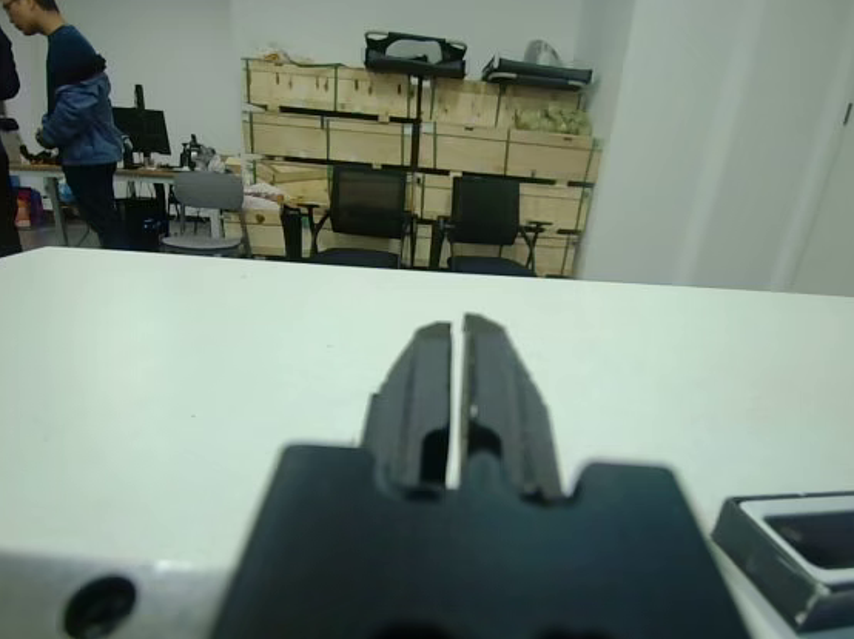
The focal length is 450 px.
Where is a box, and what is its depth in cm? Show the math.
Pixel: (783, 573)
Endpoints: (838, 493), (844, 625)
Apparent size = √((844 − 838)² + (625 − 493)²) = 132 px
True size ≈ 5.9 cm
Depth = focal length × true size ÷ apparent size = 450 × 5.9 ÷ 132 = 20.1 cm
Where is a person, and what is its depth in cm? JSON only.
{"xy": [74, 123], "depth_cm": 210.8}
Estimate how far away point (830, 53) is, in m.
2.528
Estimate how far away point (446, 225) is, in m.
3.158
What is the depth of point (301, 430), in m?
0.291
